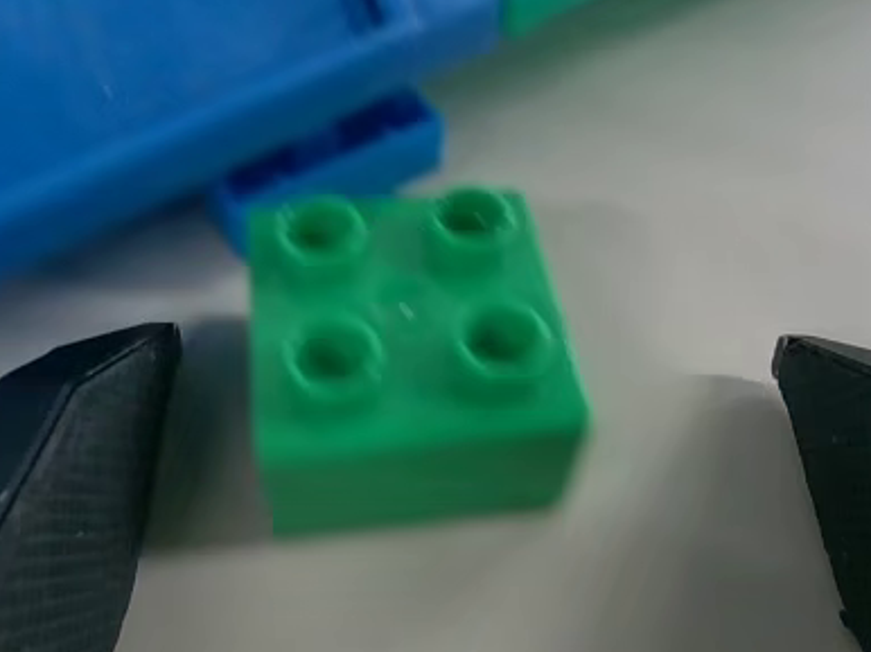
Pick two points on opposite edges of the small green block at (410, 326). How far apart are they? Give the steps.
True span ≈ 3.4 cm
Endpoints: (398, 198), (430, 519)
Apparent span = √((430 − 398)² + (519 − 198)²) = 323 px
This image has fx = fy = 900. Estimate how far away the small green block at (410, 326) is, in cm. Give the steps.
Distance from the camera = focal length × true span / apparent span = 900 × 3.4 / 323 = 9.5 cm
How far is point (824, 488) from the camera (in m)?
0.09
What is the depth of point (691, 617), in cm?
9.1
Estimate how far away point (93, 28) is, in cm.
8.8
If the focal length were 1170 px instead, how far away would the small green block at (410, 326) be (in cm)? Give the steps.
Distance from the camera = focal length × true span / apparent span = 1170 × 3.4 / 323 = 12.3 cm
